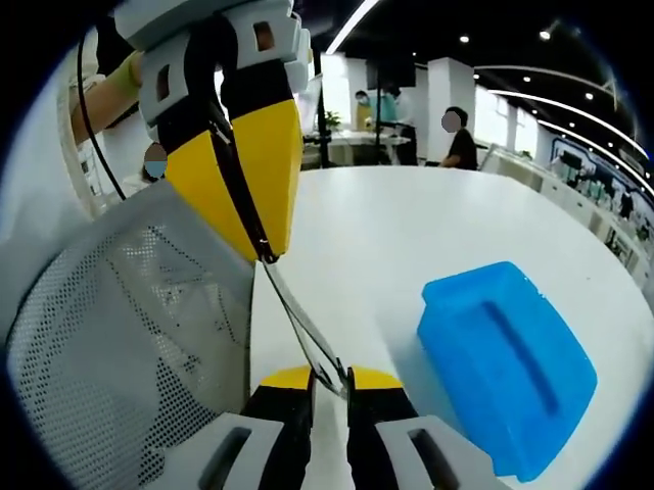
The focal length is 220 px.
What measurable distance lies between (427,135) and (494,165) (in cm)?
228.2

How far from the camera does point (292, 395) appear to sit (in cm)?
7.0

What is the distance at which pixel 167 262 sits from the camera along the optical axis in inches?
6.22

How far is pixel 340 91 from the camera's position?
3122mm

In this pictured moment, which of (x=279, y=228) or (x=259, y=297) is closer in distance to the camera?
(x=279, y=228)

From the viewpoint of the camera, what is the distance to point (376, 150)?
1733mm

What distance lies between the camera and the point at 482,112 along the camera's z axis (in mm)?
3001

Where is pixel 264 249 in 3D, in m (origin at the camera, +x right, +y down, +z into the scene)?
(-0.021, -0.004, 0.066)

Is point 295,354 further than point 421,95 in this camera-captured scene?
No

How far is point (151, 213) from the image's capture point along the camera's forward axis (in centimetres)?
15.0

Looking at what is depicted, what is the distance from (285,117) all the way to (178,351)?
18.4cm

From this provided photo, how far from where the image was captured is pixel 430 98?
2.788 meters

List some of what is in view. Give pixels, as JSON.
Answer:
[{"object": "tweezers", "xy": [300, 315]}]

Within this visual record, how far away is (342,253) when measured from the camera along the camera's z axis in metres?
0.279

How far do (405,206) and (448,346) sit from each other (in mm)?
327

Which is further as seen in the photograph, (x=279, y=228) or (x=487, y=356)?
(x=487, y=356)

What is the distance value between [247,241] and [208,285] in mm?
169

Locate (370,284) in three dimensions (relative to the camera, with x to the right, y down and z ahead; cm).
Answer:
(4.4, 2.4, 23.2)
